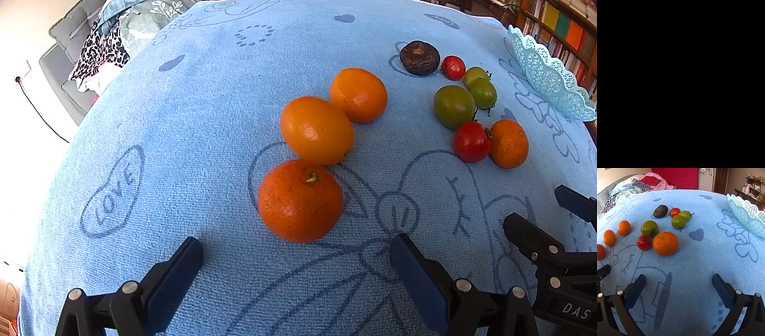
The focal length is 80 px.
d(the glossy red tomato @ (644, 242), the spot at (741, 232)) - 21.6 cm
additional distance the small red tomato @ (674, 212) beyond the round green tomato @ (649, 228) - 4.3 cm
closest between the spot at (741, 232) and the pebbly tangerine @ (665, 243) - The pebbly tangerine @ (665, 243)
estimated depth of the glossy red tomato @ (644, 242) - 12.3 cm
